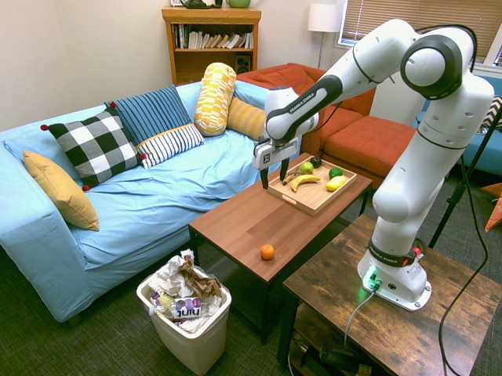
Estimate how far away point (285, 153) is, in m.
1.095
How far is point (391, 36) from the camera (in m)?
0.662
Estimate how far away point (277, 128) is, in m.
0.869
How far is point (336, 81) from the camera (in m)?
0.747
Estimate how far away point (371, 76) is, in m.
0.738
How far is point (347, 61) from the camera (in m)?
0.740
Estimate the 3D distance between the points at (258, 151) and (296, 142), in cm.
17.9
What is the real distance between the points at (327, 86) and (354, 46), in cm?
10.6
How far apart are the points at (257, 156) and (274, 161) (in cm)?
8.1
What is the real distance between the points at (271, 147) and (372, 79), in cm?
38.6
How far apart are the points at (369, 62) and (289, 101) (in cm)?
28.4
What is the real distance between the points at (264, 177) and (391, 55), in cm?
54.7
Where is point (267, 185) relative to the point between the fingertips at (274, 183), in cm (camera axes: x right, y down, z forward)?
-2.8, 0.6, -4.5
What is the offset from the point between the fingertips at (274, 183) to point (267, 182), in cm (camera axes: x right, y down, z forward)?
-2.9, -0.2, -5.1
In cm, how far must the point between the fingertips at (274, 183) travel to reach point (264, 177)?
7.4
